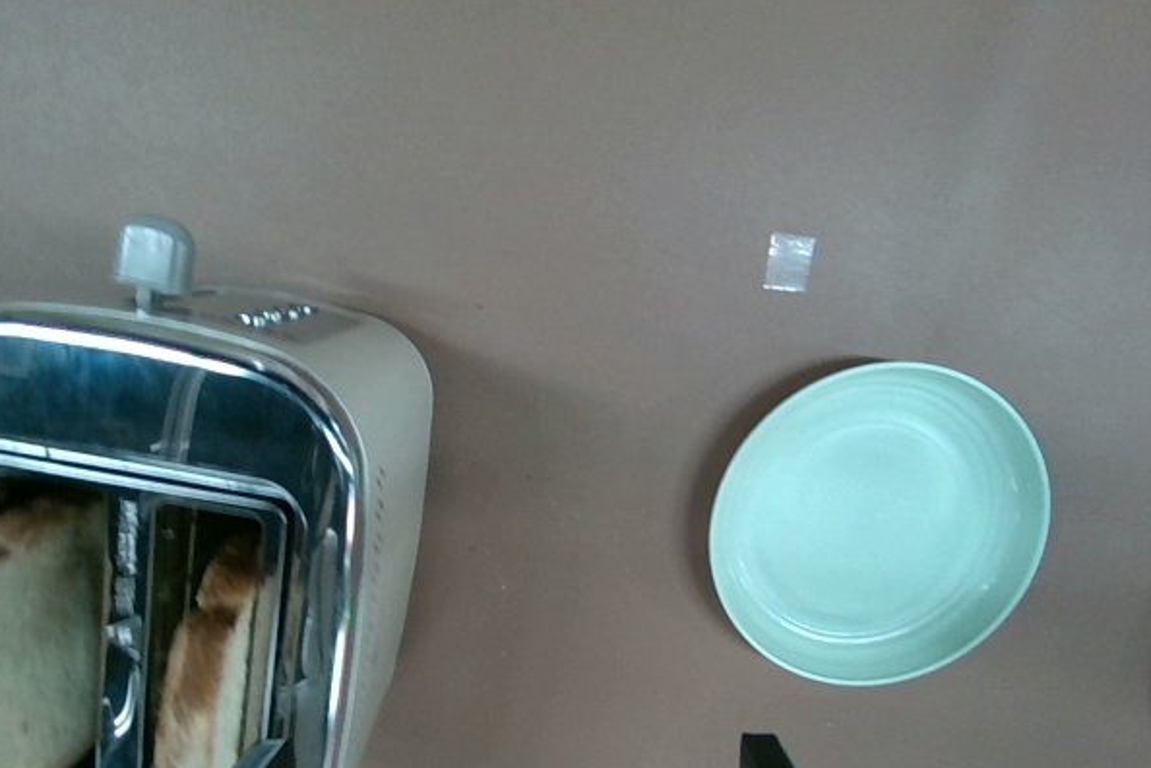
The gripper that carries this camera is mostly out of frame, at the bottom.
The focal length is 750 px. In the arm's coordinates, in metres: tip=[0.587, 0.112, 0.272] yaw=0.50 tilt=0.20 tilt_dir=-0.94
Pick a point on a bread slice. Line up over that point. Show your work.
Bread slice: at (24, 586)
Going straight down, the gripper lands at: (537, 441)
Offset right in the picture ≈ -0.165 m
Offset up in the picture ≈ 0.005 m, after correcting for the viewing angle (in raw pixels, the point is below the landing spot)
Picture right, in the arm's axes = (cos(yaw), sin(yaw)) = (cos(0.50), sin(0.50)) = (0.878, 0.479)
Picture up, in the arm's axes = (-sin(yaw), cos(yaw)) = (-0.479, 0.878)
Move = offset right × picture right + offset up × picture up = -0.165 × (0.878, 0.479) + 0.005 × (-0.479, 0.878) = (-0.147, -0.075) m
New position = tip + move = (0.587, 0.112) + (-0.147, -0.075) = (0.440, 0.037) m
Length of the move = √((-0.147)² + (-0.075)²) = 0.165 m
Lined up to begin with (within 0.02 m)? 0.165 ≥ 0.02, so no
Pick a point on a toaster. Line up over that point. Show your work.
Toaster: at (217, 412)
Going straight down, the gripper lands at: (537, 441)
Offset right in the picture ≈ -0.098 m
Offset up in the picture ≈ 0.058 m
Picture right, in the arm's axes = (cos(yaw), sin(yaw)) = (cos(0.50), sin(0.50)) = (0.878, 0.479)
Picture up, in the arm's axes = (-sin(yaw), cos(yaw)) = (-0.479, 0.878)
Move = offset right × picture right + offset up × picture up = -0.098 × (0.878, 0.479) + 0.058 × (-0.479, 0.878) = (-0.114, 0.004) m
New position = tip + move = (0.587, 0.112) + (-0.114, 0.004) = (0.473, 0.116) m
Length of the move = √((-0.114)² + 0.004²) = 0.114 m
Lined up to begin with (within 0.02 m)? 0.114 ≥ 0.02, so no
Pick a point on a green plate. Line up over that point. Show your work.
Green plate: at (880, 520)
Going straight down, the gripper lands at: (537, 441)
Offset right in the picture ≈ 0.203 m
Offset up in the picture ≈ -0.055 m
Picture right, in the arm's axes = (cos(yaw), sin(yaw)) = (cos(0.50), sin(0.50)) = (0.878, 0.479)
Picture up, in the arm's axes = (-sin(yaw), cos(yaw)) = (-0.479, 0.878)
Move = offset right × picture right + offset up × picture up = 0.203 × (0.878, 0.479) + (-0.055) × (-0.479, 0.878) = (0.205, 0.049) m
New position = tip + move = (0.587, 0.112) + (0.205, 0.049) = (0.792, 0.161) m
Length of the move = √(0.205² + 0.049²) = 0.211 m
Lined up to begin with (within 0.02 m)? 0.211 ≥ 0.02, so no
